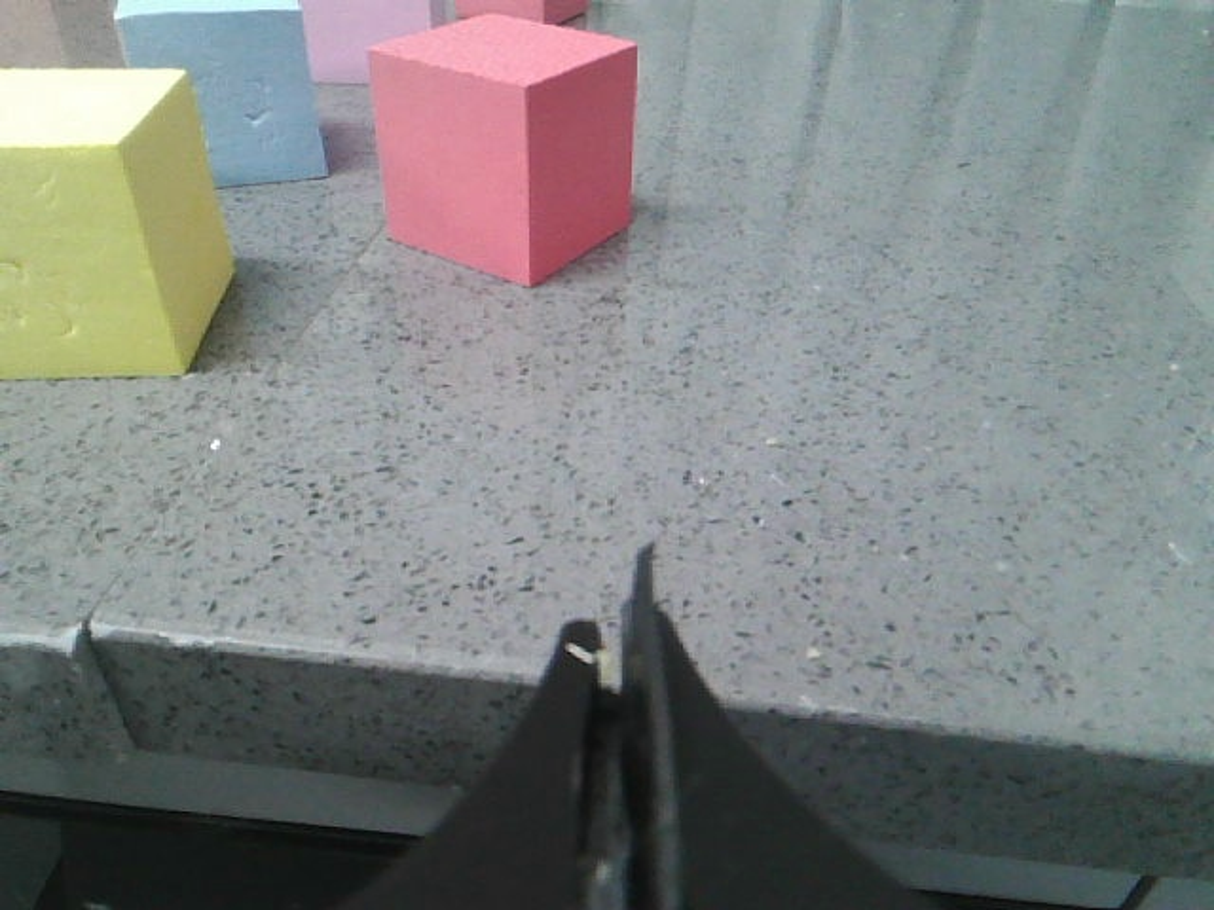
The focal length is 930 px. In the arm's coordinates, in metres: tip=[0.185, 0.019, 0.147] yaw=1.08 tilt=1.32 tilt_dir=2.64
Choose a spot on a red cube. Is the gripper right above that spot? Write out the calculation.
Red cube: pixel (503, 112)
Going straight down, the gripper lands at: (624, 879)
Error right in the image ≈ -0.029 m
Error up in the image ≈ 0.191 m
Image right, in the arm's axes = (cos(yaw), sin(yaw)) = (cos(1.08), sin(1.08)) = (0.471, 0.882)
Image up, in the arm's axes = (-sin(yaw), cos(yaw)) = (-0.882, 0.471)
Move = error right * image right + error up * image up = -0.029 * (0.471, 0.882) + 0.191 * (-0.882, 0.471) = (-0.182, 0.064) m
Target = tip + move = (0.185, 0.019) + (-0.182, 0.064) = (0.003, 0.083) m
Length of the move = sqrt((-0.182)^2 + 0.064^2) = 0.193 m
Lined up (within 0.02 m)? 0.193 >= 0.02, so no
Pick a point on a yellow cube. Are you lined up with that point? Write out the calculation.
Yellow cube: pixel (116, 254)
Going straight down, the gripper lands at: (624, 879)
Error right in the image ≈ -0.118 m
Error up in the image ≈ 0.132 m
Image right, in the arm's axes = (cos(yaw), sin(yaw)) = (cos(1.08), sin(1.08)) = (0.471, 0.882)
Image up, in the arm's axes = (-sin(yaw), cos(yaw)) = (-0.882, 0.471)
Move = error right * image right + error up * image up = -0.118 * (0.471, 0.882) + 0.132 * (-0.882, 0.471) = (-0.172, -0.042) m
Target = tip + move = (0.185, 0.019) + (-0.172, -0.042) = (0.013, -0.023) m
Length of the move = sqrt((-0.172)^2 + (-0.042)^2) = 0.177 m
Lined up (within 0.02 m)? 0.177 >= 0.02, so no
